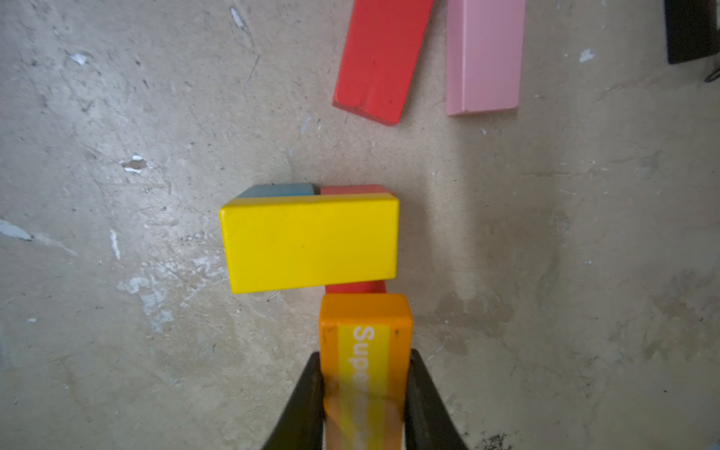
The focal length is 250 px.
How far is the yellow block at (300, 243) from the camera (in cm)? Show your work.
Actual span: about 5.7 cm
Endpoints: (224, 246), (397, 240)
Span in pixels = sqrt((397 - 224)^2 + (246 - 240)^2) = 173 px
Depth = focal length * actual span / span in pixels = 250 * 5.7 / 173 = 8.2 cm
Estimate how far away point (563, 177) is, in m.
0.15
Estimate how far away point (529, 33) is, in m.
0.13
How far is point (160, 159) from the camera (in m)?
0.11
